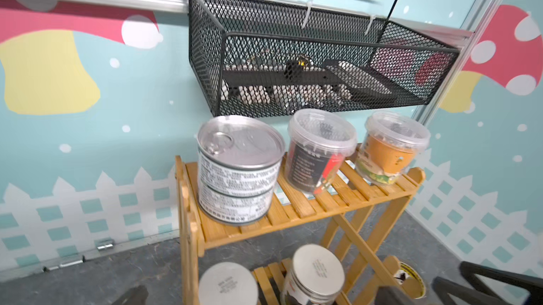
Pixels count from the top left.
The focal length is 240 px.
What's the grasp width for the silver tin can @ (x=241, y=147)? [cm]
The silver tin can @ (x=241, y=147) has a width of 6.6 cm.

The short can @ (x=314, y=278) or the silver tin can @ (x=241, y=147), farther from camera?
Comparing the silver tin can @ (x=241, y=147) and the short can @ (x=314, y=278), the more distant object is the short can.

